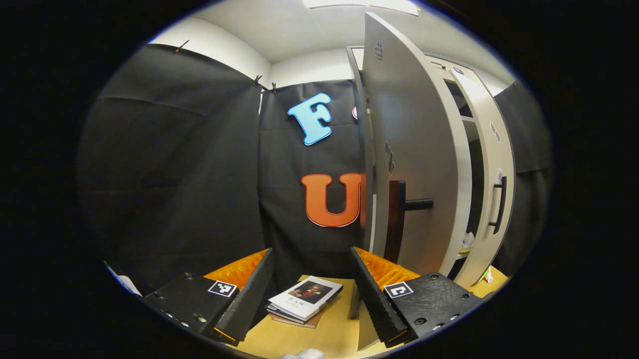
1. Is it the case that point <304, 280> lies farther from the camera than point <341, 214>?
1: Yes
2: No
2
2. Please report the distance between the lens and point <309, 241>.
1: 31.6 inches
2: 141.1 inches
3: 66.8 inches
1
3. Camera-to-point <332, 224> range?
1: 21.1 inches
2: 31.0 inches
2
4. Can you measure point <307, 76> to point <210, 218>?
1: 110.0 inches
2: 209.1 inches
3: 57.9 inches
3
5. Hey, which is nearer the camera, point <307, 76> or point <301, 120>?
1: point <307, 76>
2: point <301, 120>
2
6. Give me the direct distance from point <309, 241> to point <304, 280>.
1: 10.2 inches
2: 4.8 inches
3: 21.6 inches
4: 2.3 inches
1
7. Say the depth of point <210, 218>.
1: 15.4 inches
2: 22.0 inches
2
